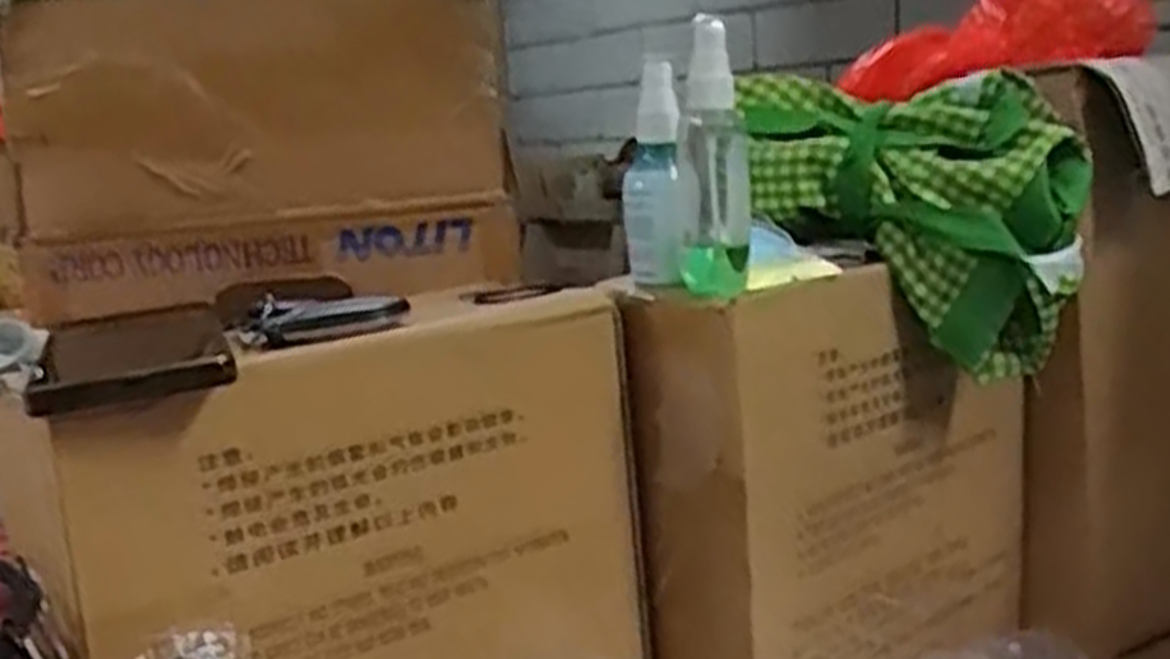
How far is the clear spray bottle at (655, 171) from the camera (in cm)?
63.4
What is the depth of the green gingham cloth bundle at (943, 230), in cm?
68.7
